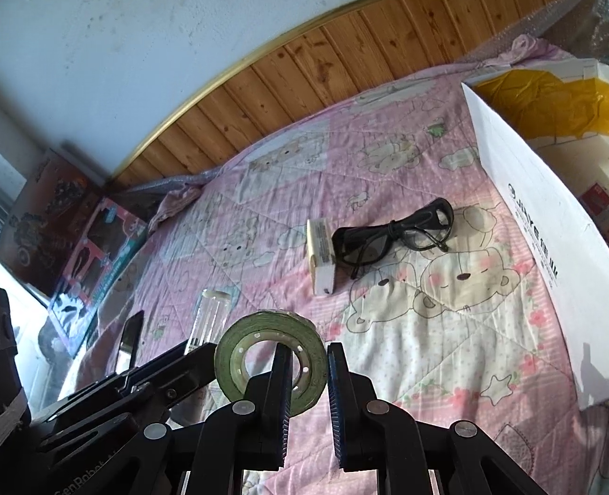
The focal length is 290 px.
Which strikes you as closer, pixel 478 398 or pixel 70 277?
pixel 478 398

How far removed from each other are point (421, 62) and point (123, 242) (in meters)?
0.908

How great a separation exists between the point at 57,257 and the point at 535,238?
47.52 inches

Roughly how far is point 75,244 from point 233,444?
106.0cm

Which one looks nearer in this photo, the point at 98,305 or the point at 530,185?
the point at 530,185

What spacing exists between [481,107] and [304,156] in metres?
0.407

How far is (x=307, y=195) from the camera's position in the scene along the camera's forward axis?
0.479 meters

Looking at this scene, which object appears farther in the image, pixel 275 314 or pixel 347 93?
pixel 347 93

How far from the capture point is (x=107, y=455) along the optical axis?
0.198 feet

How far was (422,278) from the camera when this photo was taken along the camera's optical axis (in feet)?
0.884

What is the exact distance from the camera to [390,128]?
47.5cm

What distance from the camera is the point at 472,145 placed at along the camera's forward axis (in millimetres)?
344

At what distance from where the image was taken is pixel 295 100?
637mm

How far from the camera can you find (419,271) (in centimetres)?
27.6

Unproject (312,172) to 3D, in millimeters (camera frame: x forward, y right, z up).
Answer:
(517, 13, 137)

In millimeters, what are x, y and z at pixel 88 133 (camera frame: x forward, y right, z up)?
(709, -710, 400)

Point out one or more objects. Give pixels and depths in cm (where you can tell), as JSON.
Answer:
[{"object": "box", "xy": [540, 228], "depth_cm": 17.2}, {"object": "green tape roll", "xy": [270, 360]}]

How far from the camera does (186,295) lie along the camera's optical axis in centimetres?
50.3
